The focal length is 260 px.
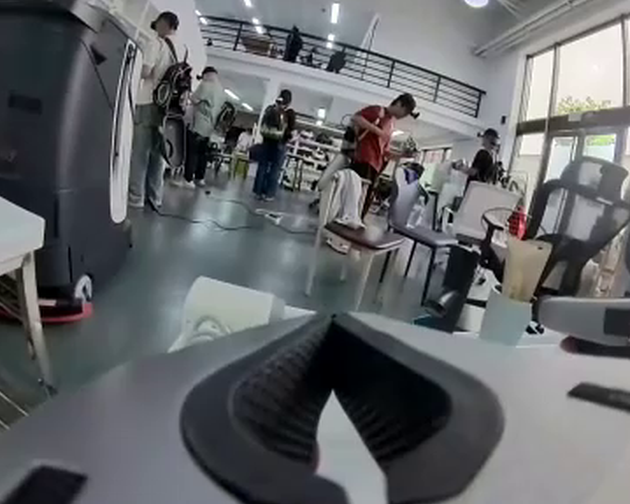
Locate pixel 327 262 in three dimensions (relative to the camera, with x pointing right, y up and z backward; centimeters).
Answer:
(9.2, -8.2, -204.1)

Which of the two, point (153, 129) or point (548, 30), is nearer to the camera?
point (153, 129)

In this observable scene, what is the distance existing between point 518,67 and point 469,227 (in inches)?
239.44

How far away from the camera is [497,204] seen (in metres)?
1.89

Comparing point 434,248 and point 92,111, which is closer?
point 92,111

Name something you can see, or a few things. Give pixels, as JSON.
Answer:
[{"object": "dryer", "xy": [223, 311]}]

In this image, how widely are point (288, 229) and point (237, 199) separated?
3.470 feet

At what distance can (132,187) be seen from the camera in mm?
1934

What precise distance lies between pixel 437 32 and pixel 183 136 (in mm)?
7330

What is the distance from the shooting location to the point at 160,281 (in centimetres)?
120.2

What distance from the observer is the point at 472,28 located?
4981mm

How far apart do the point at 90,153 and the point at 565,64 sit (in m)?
7.59

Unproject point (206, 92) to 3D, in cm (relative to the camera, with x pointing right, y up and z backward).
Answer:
(-135.7, 185.2, -267.6)

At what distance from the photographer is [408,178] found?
69.57 inches

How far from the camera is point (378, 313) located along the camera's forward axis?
4.797ft

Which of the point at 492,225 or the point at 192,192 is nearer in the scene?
the point at 492,225

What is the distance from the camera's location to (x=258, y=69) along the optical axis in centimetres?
501.1

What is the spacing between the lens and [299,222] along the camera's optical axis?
117.22 inches
